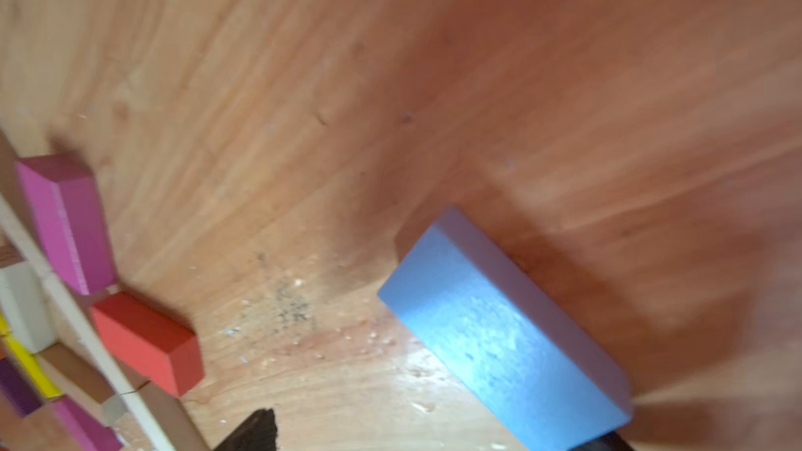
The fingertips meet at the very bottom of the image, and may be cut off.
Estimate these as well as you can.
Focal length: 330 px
Compute the x-y correction (end-effector frame, no approach) needed to point the gripper at the light blue block seen at (502, 336). Answer in a sentence. In the plane perpendicular to the gripper's axis, the tool must move to align with the light blue block seen at (502, 336) by 0.018m right and 0.034m up.
I need the distance between the fingertips and the purple block seen at (58, 184). Reply in plain English. Straight-line range from the fingertips to the purple block seen at (58, 184): 0.186m.
The orange block seen at (144, 338): how far in front of the fingers, along the direction the hand points? Answer in a sentence. Projected onto the approach axis, the distance from the fingertips to the orange block seen at (144, 338) comes to 0.062m.
right of the claw: the orange block seen at (144, 338)? (yes/no) No.
